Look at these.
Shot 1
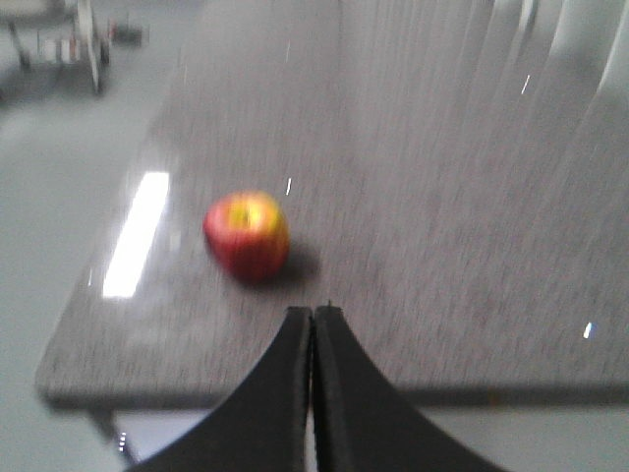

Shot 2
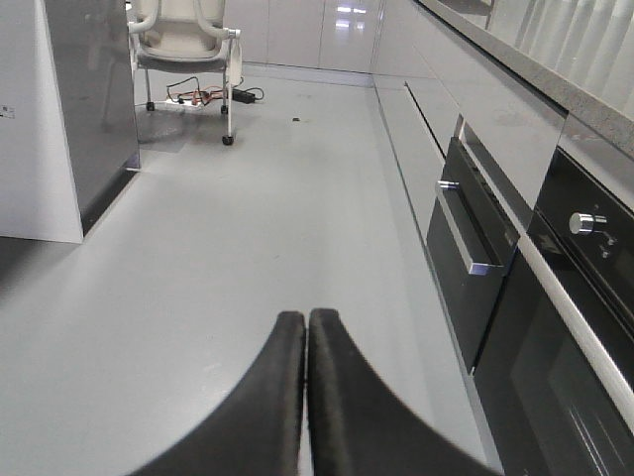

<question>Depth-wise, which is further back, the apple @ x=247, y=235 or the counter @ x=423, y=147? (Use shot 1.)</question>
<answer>counter</answer>
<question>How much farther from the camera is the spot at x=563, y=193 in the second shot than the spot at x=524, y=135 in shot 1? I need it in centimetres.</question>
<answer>15.8</answer>
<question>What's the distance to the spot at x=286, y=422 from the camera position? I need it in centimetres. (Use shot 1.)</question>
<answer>7.6</answer>
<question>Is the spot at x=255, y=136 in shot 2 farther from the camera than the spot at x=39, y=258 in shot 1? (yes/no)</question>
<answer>yes</answer>
